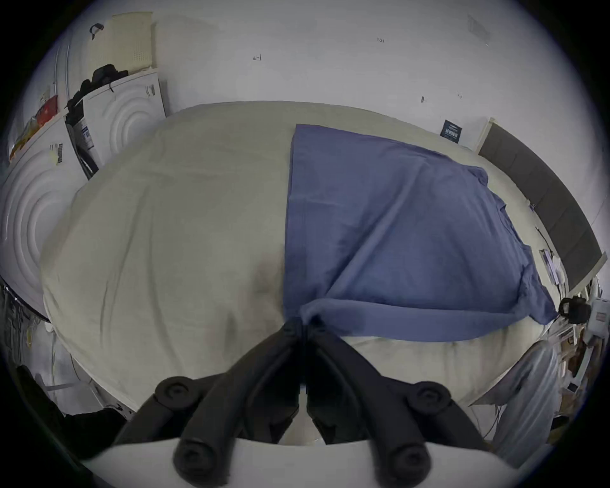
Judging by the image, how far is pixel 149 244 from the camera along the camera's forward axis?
171 mm

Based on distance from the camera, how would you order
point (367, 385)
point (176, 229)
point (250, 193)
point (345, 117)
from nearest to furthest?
1. point (367, 385)
2. point (176, 229)
3. point (250, 193)
4. point (345, 117)

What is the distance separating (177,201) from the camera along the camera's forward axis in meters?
0.215

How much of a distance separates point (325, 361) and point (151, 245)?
0.230 meters

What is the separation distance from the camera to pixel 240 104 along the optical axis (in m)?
0.679

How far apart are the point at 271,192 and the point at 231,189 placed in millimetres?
60

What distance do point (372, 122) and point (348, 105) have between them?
0.409 m

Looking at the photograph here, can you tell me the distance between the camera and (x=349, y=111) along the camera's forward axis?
2.271 feet

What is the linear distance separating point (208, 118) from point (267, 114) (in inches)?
8.84

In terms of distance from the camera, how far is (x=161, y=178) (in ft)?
0.819

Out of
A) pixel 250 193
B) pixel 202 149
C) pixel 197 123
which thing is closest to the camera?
pixel 250 193

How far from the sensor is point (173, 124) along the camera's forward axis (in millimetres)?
489

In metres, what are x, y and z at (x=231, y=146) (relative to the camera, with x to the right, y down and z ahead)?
(-0.154, -0.204, 0.318)

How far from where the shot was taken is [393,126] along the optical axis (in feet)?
1.967

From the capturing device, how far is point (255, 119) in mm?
448

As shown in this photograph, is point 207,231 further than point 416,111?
No

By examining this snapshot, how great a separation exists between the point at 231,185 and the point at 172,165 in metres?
0.182

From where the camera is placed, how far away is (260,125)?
0.406 metres

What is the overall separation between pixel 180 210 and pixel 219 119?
481 millimetres

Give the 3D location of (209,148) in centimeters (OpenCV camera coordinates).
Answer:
(-20.5, -20.6, 31.5)

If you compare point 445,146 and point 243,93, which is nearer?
point 445,146

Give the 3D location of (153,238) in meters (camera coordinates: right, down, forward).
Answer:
(-0.195, -0.009, 0.177)

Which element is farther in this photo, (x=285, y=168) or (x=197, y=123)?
(x=197, y=123)
